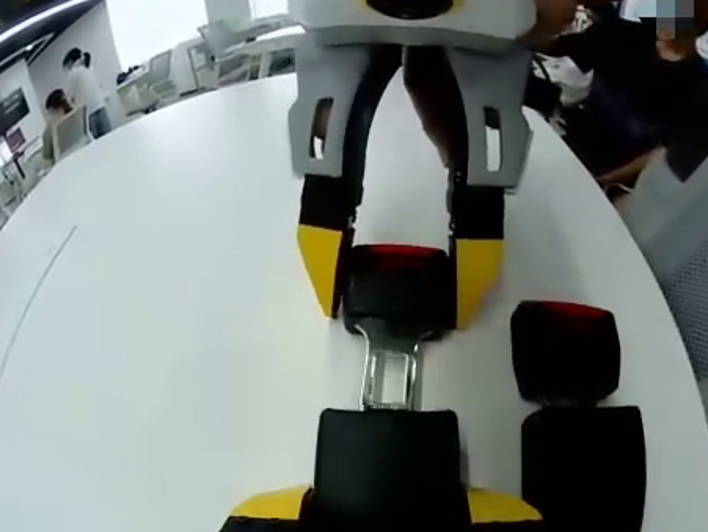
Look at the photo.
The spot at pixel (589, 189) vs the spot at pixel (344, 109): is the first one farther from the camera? yep
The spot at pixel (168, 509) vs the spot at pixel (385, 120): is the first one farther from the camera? nope
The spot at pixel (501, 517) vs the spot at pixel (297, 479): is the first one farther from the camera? nope
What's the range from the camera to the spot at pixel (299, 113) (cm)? 14.0 cm
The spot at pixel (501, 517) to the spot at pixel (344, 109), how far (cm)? 15.9 cm
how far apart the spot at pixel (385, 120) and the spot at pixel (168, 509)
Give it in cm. 38.5 cm
